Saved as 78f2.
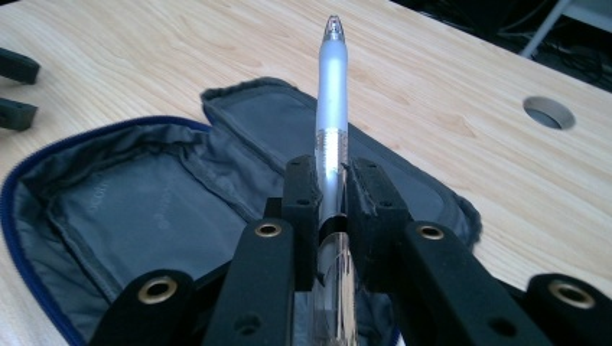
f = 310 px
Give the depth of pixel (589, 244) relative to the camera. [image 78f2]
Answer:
Somewhere near 0.225 m.
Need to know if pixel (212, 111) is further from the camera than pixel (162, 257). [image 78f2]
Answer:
yes
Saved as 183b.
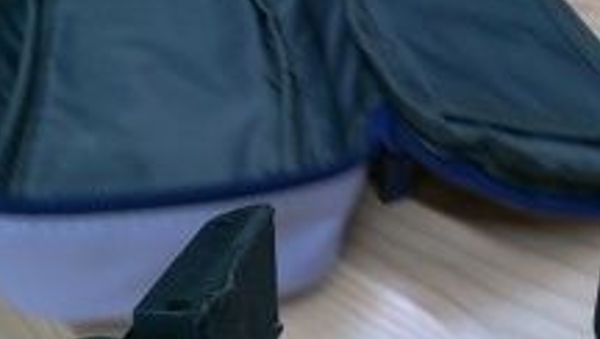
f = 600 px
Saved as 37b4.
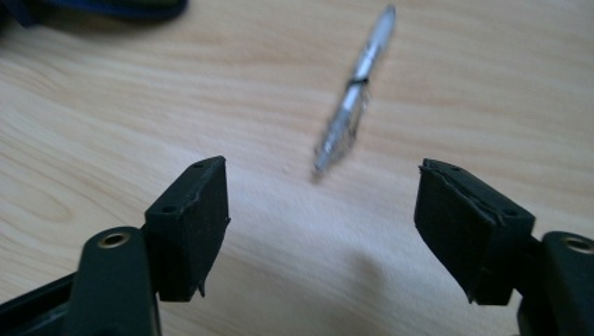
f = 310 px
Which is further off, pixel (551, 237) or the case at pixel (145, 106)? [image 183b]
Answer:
The case at pixel (145, 106), I'd say.
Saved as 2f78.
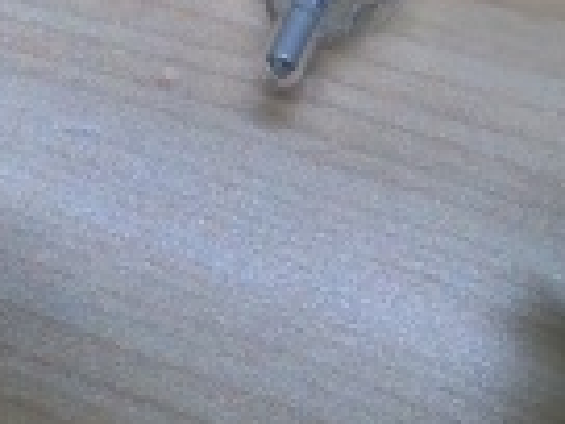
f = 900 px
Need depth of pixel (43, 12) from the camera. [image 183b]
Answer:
It's 0.265 m away.
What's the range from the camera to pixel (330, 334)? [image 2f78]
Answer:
I'd say 0.104 m.
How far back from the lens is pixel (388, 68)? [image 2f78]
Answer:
It's 0.121 m away.
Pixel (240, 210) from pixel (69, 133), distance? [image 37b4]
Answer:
0.092 m
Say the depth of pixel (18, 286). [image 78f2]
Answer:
The camera is 0.181 m from pixel (18, 286).
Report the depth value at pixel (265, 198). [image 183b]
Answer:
Roughly 0.146 m from the viewpoint.
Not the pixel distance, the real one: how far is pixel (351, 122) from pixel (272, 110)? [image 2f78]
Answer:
Just about 0.010 m.
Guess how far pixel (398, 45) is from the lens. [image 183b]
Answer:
About 0.185 m from the camera.
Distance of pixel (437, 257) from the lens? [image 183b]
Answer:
About 0.175 m.
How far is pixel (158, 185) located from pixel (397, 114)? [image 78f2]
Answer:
Approximately 0.213 m.
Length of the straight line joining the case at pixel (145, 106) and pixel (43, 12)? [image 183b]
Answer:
The distance is about 0.076 m.
